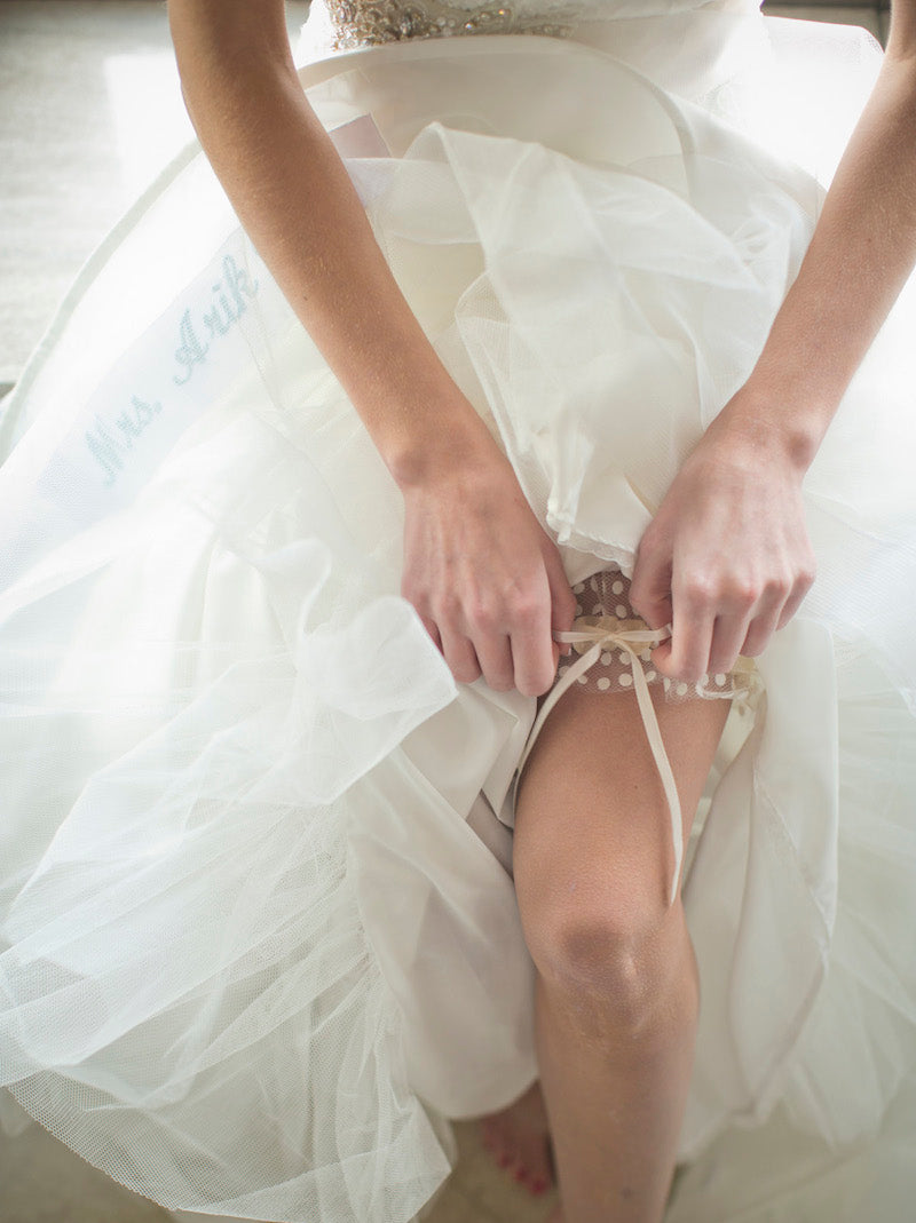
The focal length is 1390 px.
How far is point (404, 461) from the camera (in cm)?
69.1
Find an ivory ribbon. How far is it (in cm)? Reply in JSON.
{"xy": [641, 697], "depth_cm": 68.7}
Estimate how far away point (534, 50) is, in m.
0.750
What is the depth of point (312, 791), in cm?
66.3
